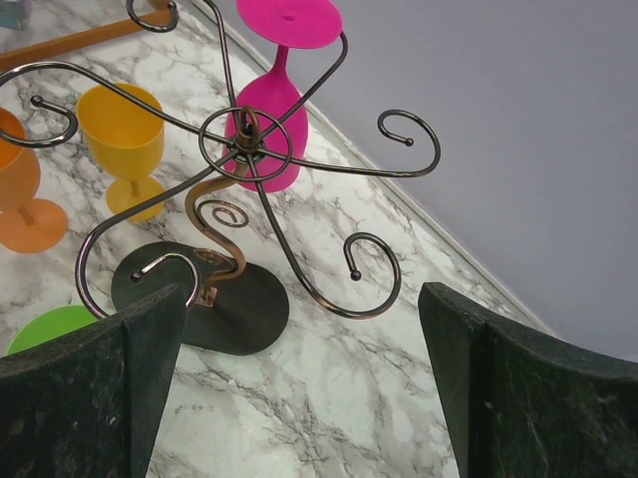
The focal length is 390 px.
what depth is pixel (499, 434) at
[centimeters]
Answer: 8.7
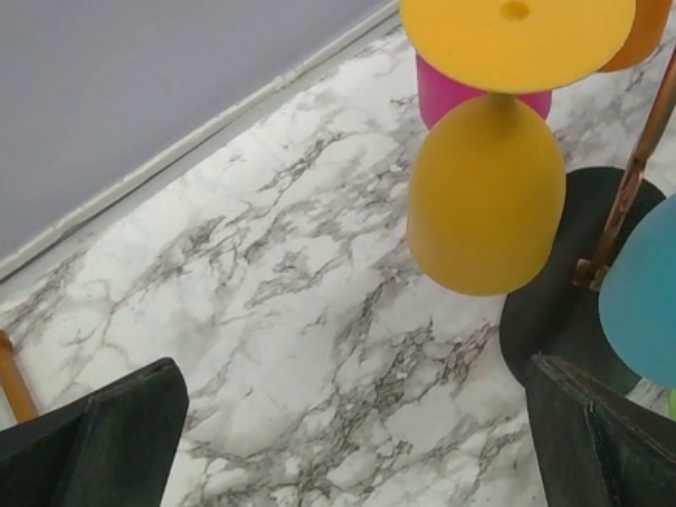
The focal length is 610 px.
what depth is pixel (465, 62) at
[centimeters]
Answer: 19.2
